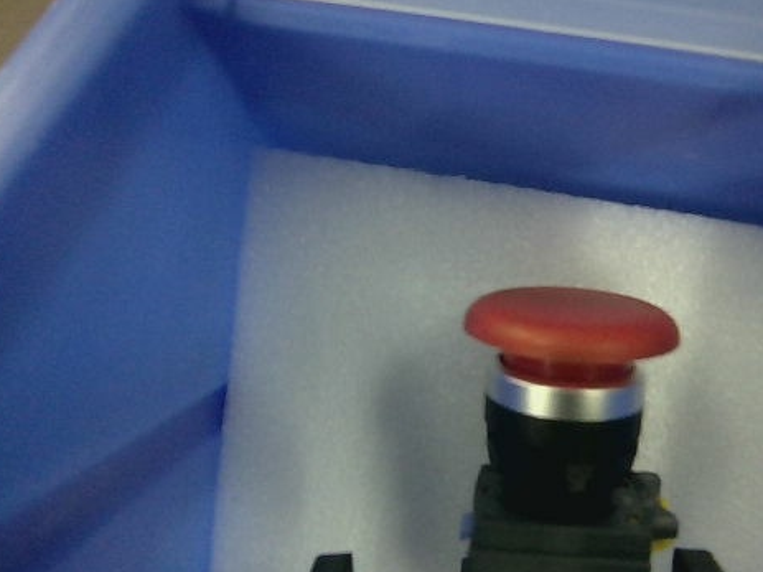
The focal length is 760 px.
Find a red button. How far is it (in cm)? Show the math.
Pixel: (559, 337)
Endpoints: (466, 330), (678, 342)
Span in pixels = √((678 - 466)² + (342 - 330)²) = 212 px
Physical span ≈ 3.6 cm
Distance = focal length × physical span / span in pixels = 760 × 3.6 / 212 = 12.9 cm
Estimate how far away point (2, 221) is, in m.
0.090
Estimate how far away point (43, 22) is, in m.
0.106
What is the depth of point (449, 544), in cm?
17.3
